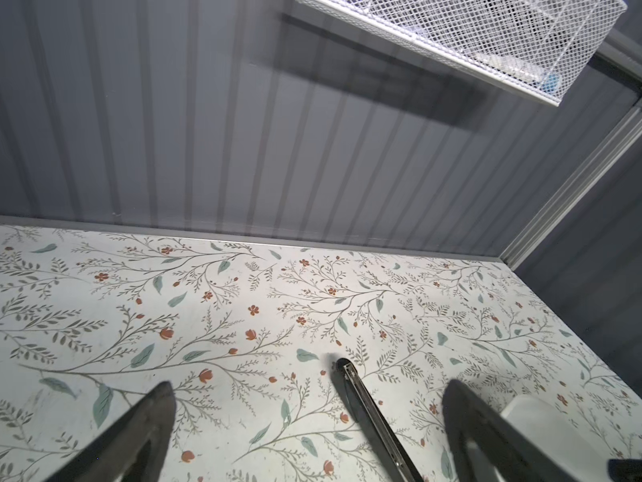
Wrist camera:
- Say the depth of the spot at (34, 395).
(A) 89.2 cm
(B) 25.0 cm
(C) 47.2 cm
- B
- Guess how far the spot at (607, 239) is from the lens.
(A) 65.5 cm
(B) 15.4 cm
(C) 31.7 cm
- A
- what's the real distance the spot at (322, 227) to the spot at (68, 129)
(A) 44.4 cm
(B) 20.5 cm
- A
- How far away from the viewer does the spot at (322, 227) sit?
(A) 120.2 cm
(B) 29.5 cm
(C) 59.5 cm
- C
- Need to know the nearer one: the spot at (458, 195) or the spot at (182, 178).
(A) the spot at (182, 178)
(B) the spot at (458, 195)
- A
